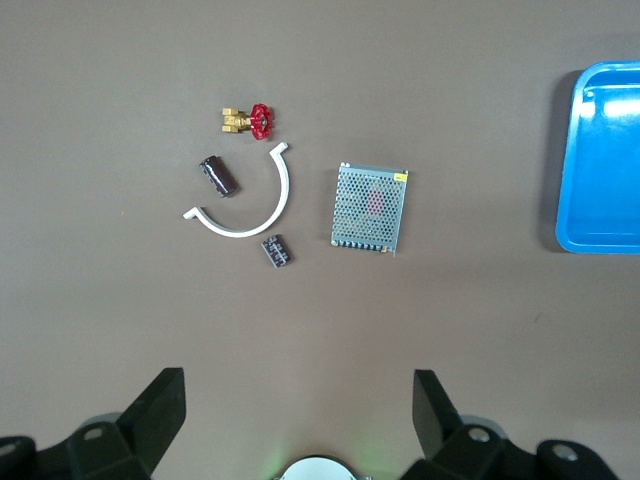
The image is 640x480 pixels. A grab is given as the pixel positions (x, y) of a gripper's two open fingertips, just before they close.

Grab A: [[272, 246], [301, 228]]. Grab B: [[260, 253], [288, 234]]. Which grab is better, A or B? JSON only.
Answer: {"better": "B", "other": "finger_hits_object"}

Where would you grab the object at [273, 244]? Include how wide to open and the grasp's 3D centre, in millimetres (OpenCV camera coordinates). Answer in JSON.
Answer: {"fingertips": [[265, 256], [290, 242]], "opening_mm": 48, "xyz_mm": [-73, 9, 628]}

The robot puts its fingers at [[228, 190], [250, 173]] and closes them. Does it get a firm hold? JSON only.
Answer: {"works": false, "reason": "finger_hits_object"}

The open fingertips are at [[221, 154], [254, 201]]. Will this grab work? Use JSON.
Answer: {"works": false, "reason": "slips"}

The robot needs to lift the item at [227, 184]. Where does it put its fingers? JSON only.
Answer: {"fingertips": [[203, 154], [239, 197]]}

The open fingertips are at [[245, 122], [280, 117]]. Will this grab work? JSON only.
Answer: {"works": true}

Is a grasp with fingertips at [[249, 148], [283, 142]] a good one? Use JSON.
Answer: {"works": false, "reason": "slips"}

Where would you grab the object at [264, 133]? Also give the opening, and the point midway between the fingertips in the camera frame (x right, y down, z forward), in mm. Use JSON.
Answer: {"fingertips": [[248, 123], [277, 123]], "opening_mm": 44, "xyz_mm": [-90, -182, 582]}

